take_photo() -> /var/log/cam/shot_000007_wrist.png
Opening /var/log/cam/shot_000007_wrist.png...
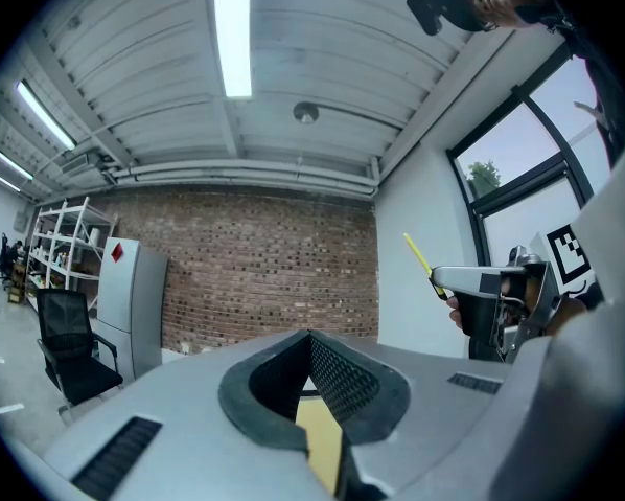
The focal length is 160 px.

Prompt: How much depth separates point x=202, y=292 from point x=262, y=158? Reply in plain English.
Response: How much farther point x=262, y=158 is than point x=202, y=292 from the camera: 0.3 meters.

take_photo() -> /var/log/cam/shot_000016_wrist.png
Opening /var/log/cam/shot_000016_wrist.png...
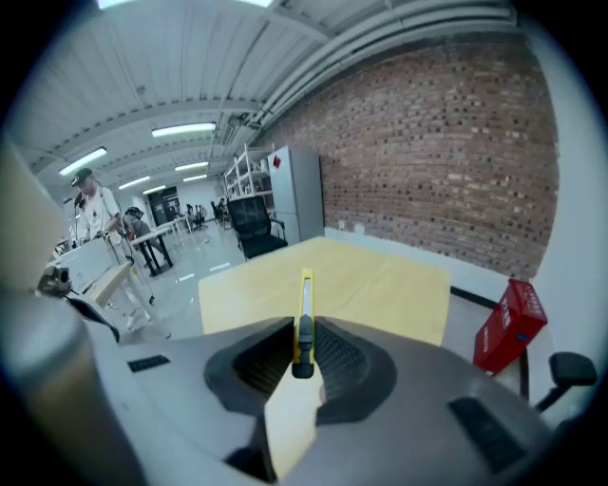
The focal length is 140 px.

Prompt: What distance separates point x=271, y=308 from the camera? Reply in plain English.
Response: Along the camera's viewing axis, point x=271, y=308 is 0.3 meters out.

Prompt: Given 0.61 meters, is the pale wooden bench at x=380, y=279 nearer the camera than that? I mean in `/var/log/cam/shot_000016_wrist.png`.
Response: Yes

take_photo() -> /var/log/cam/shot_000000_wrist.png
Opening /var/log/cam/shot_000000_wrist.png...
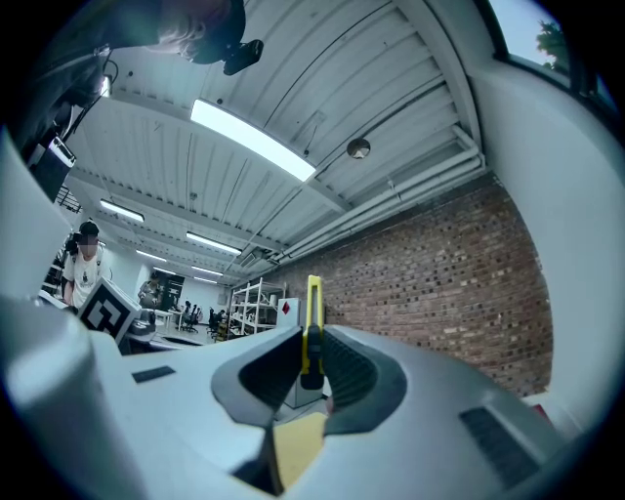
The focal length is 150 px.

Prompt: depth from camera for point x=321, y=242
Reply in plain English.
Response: The camera sees point x=321, y=242 at a depth of 2.4 meters.

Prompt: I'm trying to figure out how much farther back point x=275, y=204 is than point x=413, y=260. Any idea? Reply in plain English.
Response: The distance from the camera to point x=275, y=204 exceeds that to point x=413, y=260 by 0.7 meters.

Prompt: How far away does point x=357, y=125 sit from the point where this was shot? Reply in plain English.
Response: The camera is separated from point x=357, y=125 by 1.1 meters.

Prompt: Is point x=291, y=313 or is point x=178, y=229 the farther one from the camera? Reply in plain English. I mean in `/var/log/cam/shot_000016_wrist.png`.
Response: Of point x=291, y=313 and point x=178, y=229, the camera is farther from point x=178, y=229.

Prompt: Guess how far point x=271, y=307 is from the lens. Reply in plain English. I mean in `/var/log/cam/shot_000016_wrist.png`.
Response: The estimated depth of point x=271, y=307 from the camera is 0.3 meters.

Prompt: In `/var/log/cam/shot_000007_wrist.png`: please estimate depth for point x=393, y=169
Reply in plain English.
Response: The camera sees point x=393, y=169 at a depth of 1.7 meters.

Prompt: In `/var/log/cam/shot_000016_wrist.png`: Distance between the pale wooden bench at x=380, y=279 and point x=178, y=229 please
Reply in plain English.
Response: A straight line from the pale wooden bench at x=380, y=279 to point x=178, y=229 would be 6.7 meters long.

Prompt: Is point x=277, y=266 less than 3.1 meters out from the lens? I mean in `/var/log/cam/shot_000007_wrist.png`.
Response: Yes

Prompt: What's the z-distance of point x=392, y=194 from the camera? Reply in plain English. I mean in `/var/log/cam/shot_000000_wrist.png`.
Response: Point x=392, y=194 has a depth from the camera of 1.4 meters.

